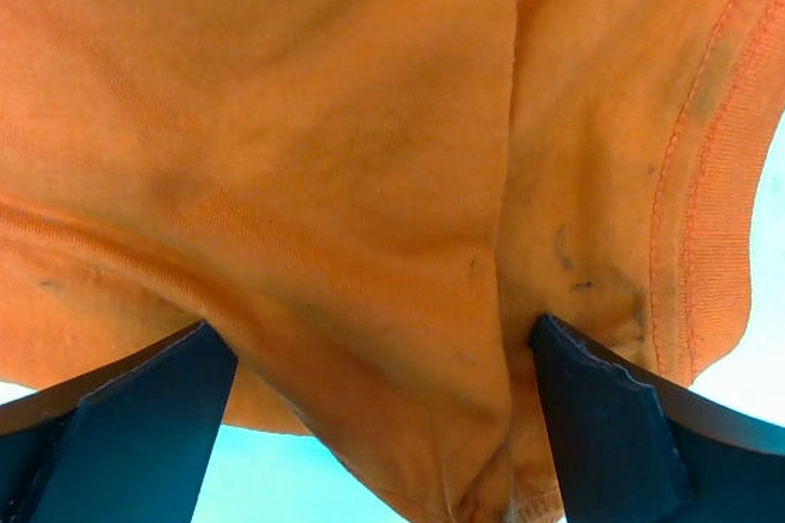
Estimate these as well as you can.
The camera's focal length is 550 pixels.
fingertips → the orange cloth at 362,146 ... 0.05 m
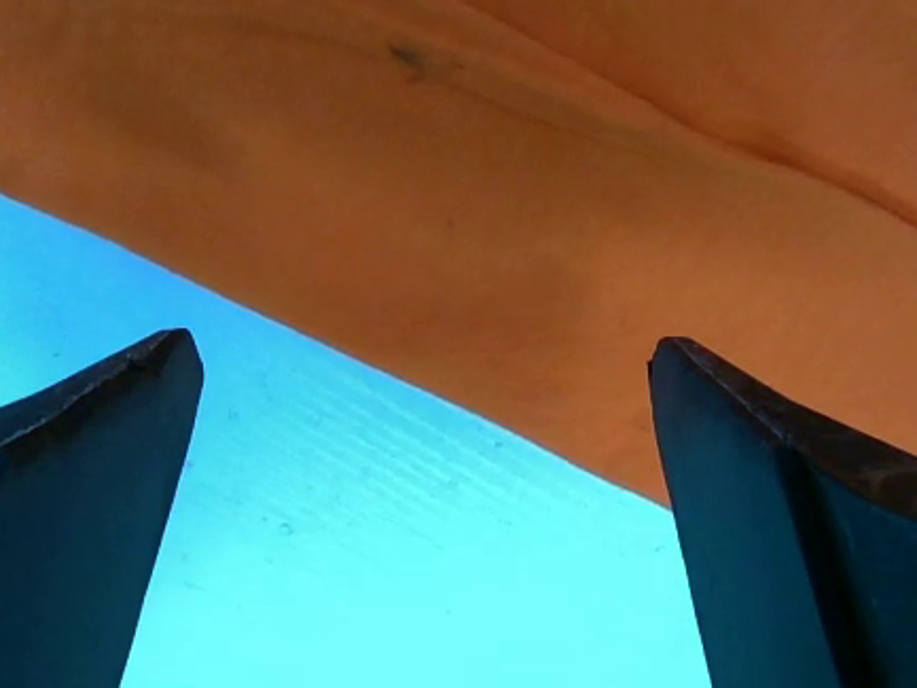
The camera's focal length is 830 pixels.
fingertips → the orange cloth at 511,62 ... 0.06 m
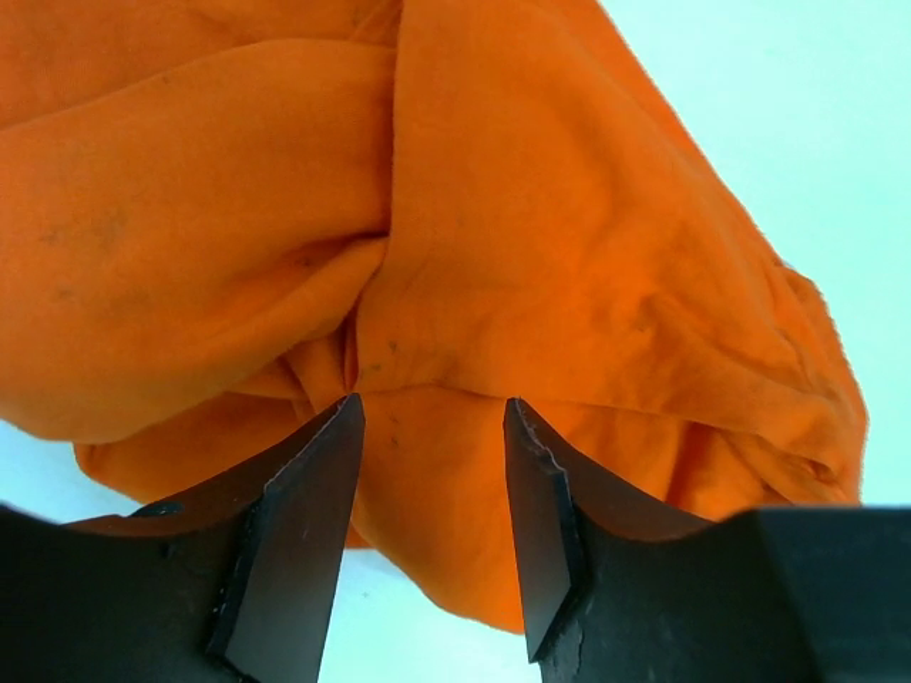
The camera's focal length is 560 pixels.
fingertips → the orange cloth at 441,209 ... 0.05 m
